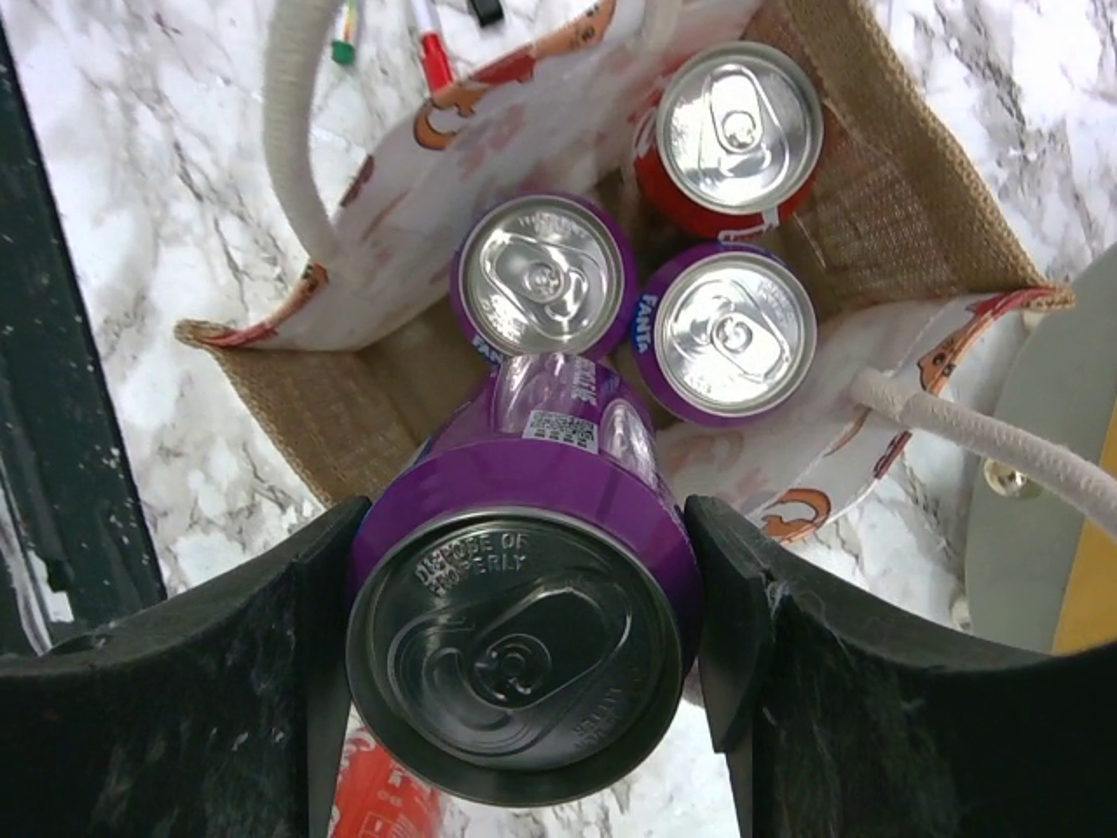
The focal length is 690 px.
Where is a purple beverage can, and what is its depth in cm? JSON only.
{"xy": [526, 583], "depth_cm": 10.6}
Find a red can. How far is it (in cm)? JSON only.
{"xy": [381, 802], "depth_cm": 29.2}
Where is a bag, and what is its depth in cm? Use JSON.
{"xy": [901, 248], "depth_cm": 22.3}
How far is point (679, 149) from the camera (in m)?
0.222
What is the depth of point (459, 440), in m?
0.122
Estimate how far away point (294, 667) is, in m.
0.095
